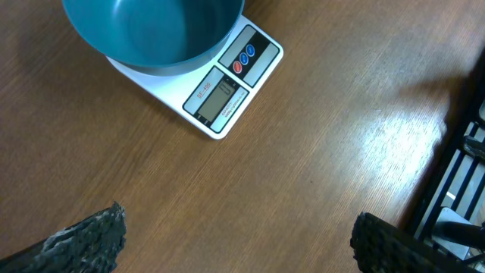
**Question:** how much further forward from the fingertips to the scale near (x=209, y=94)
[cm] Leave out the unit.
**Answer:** 22.2

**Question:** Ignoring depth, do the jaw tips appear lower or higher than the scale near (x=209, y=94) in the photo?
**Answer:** lower

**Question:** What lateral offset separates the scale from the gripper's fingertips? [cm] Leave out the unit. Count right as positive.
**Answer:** -4.1

